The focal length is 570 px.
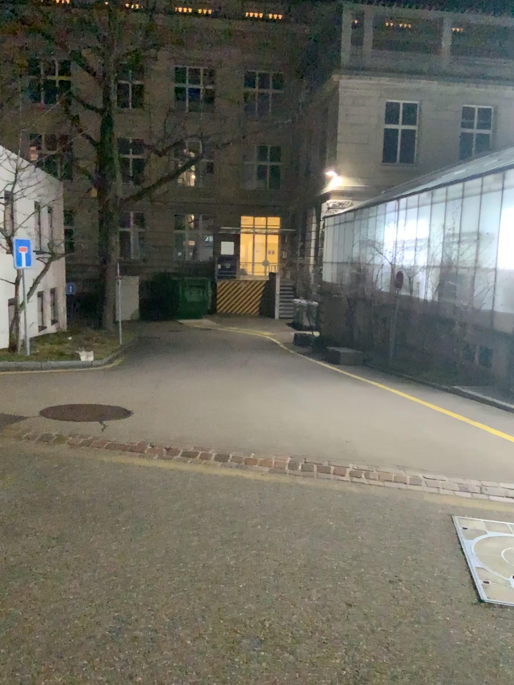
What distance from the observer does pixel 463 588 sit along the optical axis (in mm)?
3117

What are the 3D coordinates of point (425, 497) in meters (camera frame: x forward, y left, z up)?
(4.34, -1.29, -1.24)

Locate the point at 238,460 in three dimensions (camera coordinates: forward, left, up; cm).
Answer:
(491, 15, -108)

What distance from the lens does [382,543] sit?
11.8 ft

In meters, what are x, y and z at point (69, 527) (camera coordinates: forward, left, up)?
(3.55, 1.16, -1.20)

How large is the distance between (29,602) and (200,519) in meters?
1.26

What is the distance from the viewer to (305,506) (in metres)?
4.11

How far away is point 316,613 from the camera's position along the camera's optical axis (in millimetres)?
2822

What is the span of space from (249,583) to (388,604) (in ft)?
2.39

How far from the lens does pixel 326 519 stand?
3902 mm

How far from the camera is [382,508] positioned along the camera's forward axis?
4.12 metres

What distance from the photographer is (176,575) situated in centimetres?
308

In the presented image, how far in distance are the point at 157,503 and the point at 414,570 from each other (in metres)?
1.76

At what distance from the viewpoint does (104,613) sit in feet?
8.90

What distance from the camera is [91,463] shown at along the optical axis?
4660 mm
